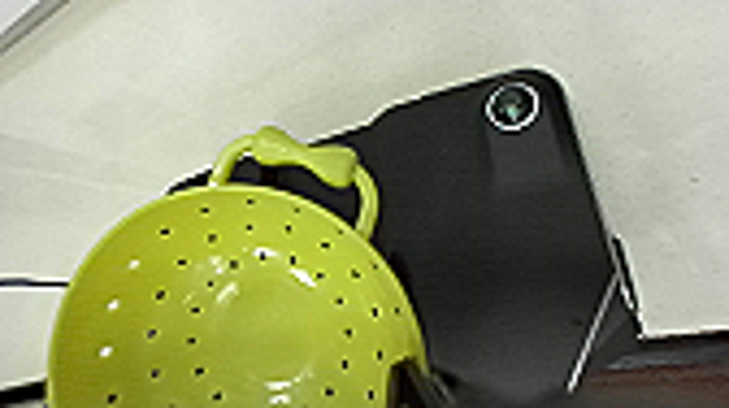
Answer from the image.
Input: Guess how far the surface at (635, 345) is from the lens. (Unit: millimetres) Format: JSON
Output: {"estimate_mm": 366}
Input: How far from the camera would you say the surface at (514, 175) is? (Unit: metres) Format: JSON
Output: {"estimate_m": 0.421}
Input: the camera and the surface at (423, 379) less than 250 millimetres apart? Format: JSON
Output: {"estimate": true}
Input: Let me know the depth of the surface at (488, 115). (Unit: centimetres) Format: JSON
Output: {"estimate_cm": 44.3}
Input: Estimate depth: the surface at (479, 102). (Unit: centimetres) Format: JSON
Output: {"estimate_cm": 45.4}
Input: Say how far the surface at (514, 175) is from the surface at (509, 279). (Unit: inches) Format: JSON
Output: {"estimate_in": 4.4}
